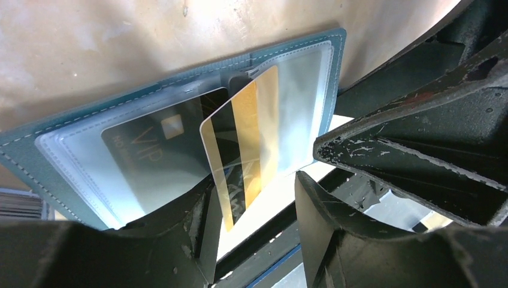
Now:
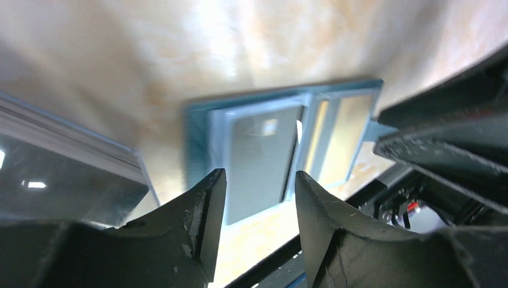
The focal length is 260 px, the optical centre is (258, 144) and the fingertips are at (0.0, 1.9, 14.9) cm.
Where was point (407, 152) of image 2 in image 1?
[349, 155]
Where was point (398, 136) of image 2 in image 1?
[335, 136]
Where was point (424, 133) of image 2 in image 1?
[362, 130]
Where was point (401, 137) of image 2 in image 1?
[338, 137]
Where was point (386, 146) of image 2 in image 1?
[324, 149]
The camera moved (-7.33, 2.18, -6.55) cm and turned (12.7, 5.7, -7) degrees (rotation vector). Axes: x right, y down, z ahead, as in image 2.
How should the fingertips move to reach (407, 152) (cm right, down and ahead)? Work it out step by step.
Same point in image 1: (349, 155)
Lens distortion: small
Without the rotation = (349, 155) rotated by (-12.7, -5.7, 7) degrees = (318, 223)
Parallax in x = 318 − 407 = -89 px
Pixels from centre = 318 − 258 = 60 px
Depth = (focal length × move right − pixels from centre × move ahead) / parallax = (260 × (-7.33) − 60 × (-6.55)) / (-89) = (-1905.8 − (-393)) / (-89) = -1512.8 / (-89) = 17.0 cm
Right of the camera = (x − centre x) × depth / focal length = (407 − 258) × 17.0 / 260 = 9.7 cm
Down from the camera = (y − centre y) × depth / focal length = (152 − 144) × 17.0 / 260 = 0.5 cm
From the fingertips = (right, down, depth) − fingertips = (9.7, 0.5, 17.0) − (0.0, 1.9, 14.9) = (9.7, -1.4, 2.1) cm
Would closing now pinch that exact spot? no
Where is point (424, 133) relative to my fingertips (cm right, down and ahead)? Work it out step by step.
Same point in image 1: (362, 130)
Lens distortion: small
Without the rotation = (362, 130) rotated by (-12.7, -5.7, 7) degrees = (332, 199)
Parallax in x = 332 − 424 = -92 px
Pixels from centre = 332 − 258 = 74 px
Depth = (focal length × move right − pixels from centre × move ahead) / parallax = (260 × (-7.33) − 74 × (-6.55)) / (-92) = (-1905.8 − (-484.7)) / (-92) = -1421.1 / (-92) = 15.4 cm
Right of the camera ≈ 10.0 cm
Down from the camera ≈ -0.6 cm
From the fingertips = (right, down, depth) − fingertips = (10.0, -0.6, 15.4) − (0.0, 1.9, 14.9) = (10.0, -2.5, 0.5) cm
Would closing now pinch that exact spot? no
